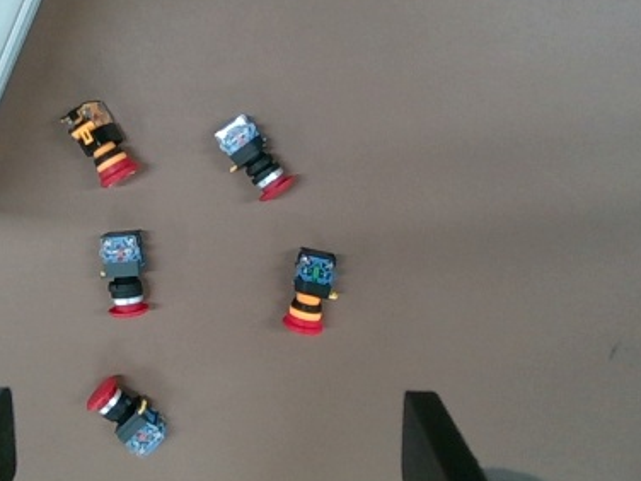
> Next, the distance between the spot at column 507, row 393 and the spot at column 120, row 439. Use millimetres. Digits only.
379
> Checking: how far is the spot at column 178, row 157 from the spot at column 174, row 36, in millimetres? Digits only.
111
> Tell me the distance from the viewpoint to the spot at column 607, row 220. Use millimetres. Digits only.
650
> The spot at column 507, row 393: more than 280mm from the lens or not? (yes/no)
yes
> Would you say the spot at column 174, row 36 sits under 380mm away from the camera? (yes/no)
no
